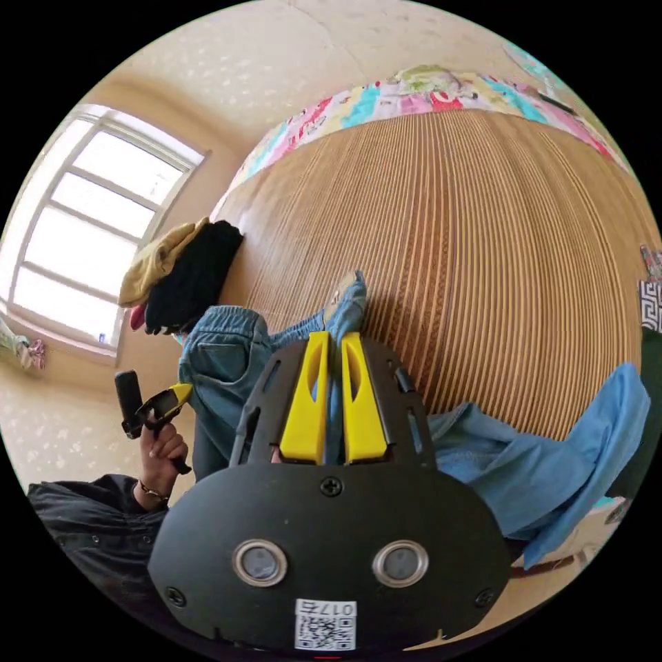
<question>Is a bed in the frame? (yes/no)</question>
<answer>yes</answer>
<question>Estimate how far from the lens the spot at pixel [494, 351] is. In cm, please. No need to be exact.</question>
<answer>19 cm</answer>
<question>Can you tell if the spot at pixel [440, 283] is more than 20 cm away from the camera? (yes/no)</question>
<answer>yes</answer>
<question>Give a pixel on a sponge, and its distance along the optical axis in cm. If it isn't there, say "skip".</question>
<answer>skip</answer>
